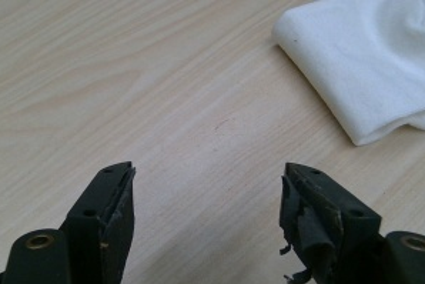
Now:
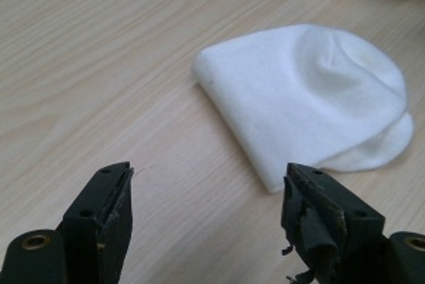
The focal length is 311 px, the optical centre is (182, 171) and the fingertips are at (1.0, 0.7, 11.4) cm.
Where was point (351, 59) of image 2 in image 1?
out of view
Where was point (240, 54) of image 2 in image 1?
[324, 16]
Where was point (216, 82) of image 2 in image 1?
[301, 40]
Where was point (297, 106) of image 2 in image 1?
[382, 65]
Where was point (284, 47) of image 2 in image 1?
[367, 11]
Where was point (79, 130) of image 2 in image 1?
[161, 84]
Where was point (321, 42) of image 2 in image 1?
[409, 4]
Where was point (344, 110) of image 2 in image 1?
out of view
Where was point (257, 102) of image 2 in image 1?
[344, 58]
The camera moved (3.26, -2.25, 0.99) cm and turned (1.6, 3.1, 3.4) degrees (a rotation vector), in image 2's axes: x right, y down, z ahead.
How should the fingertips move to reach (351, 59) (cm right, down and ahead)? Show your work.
In image 1: out of view, so can't triangulate
Depth ~ 15.4 cm
Right of the camera = (x - centre x) * depth / focal length = (351 - 182) * 15.4 / 311 = 8.4 cm
Down from the camera = (y - centre y) * depth / focal length = (59 - 171) * 15.4 / 311 = -5.5 cm
Offset = (right, down, depth) - fingertips = (8.4, -5.5, 15.4) - (1.0, 0.7, 11.4) = (7.4, -6.2, 4.0) cm
Between the fingers? no
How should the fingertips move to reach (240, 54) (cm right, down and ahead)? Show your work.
In image 1: (324, 16)
Lens distortion: small
Corrected for the turn = (324, 16) rotated by (-1.6, -3.1, -3.4) degrees = (294, 23)
Shift in x = 294 - 240 = 54 px
Pixels from centre = 294 - 182 = 112 px
Depth = (focal length * move right - pixels from centre * move ahead) / shift = (311 * 3.26 - 112 * 0.99) / 54 = (1013.86 - 110.88) / 54 = 902.98 / 54 = 16.7 cm
Right of the camera = (x - centre x) * depth / focal length = (240 - 182) * 16.7 / 311 = 3.1 cm
Down from the camera = (y - centre y) * depth / focal length = (54 - 171) * 16.7 / 311 = -6.3 cm
Offset = (right, down, depth) - fingertips = (3.1, -6.3, 16.7) - (1.0, 0.7, 11.4) = (2.1, -7.0, 5.3) cm
Between the fingers? no
